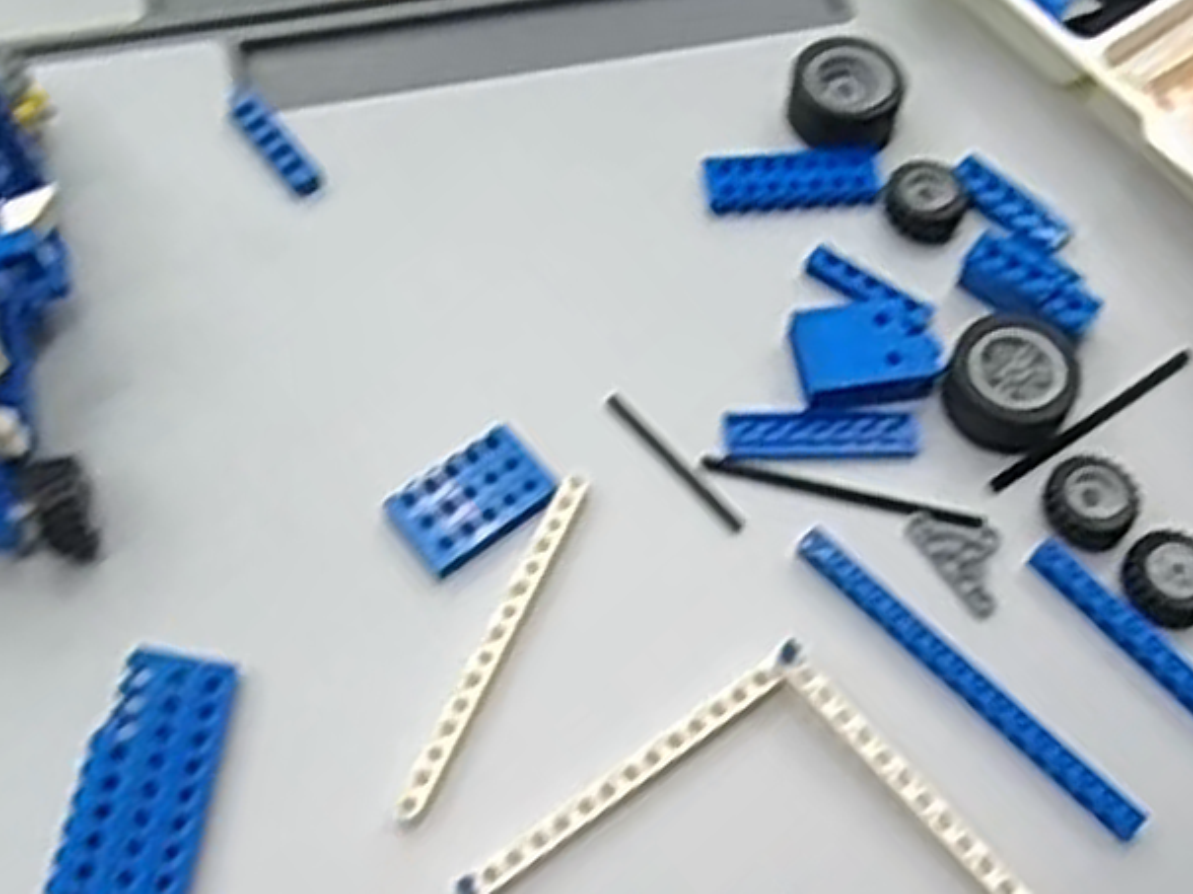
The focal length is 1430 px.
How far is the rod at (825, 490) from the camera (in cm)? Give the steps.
Edges: (701, 460), (985, 525)
Real size ~ 9.4 cm
Apparent size = sqrt((985 - 701)**2 + (525 - 460)**2) = 291 px
Depth = focal length * real size / apparent size = 1430 * 9.4 / 291 = 46.2 cm
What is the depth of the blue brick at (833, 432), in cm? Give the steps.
Edges: (722, 434), (920, 434)
Real size ~ 6.5 cm
Apparent size = 920 - 722 = 198 px
Depth = focal length * real size / apparent size = 1430 * 6.5 / 198 = 46.9 cm
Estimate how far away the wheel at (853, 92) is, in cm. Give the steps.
Edges: (788, 91), (906, 91)
Real size ~ 4.3 cm
Apparent size = 906 - 788 = 118 px
Depth = focal length * real size / apparent size = 1430 * 4.3 / 118 = 52.1 cm
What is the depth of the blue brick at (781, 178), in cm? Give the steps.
Edges: (703, 186), (878, 173)
Real size ~ 6.3 cm
Apparent size = sqrt((878 - 703)**2 + (186 - 173)**2) = 175 px
Depth = focal length * real size / apparent size = 1430 * 6.3 / 175 = 51.5 cm
